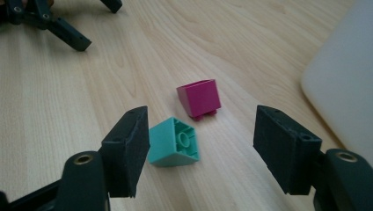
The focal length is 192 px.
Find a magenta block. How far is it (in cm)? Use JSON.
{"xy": [199, 98], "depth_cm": 17.9}
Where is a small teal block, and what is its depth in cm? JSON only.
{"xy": [173, 148], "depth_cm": 14.2}
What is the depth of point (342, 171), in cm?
5.8
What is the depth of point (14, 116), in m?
0.180
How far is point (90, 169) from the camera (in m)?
0.060
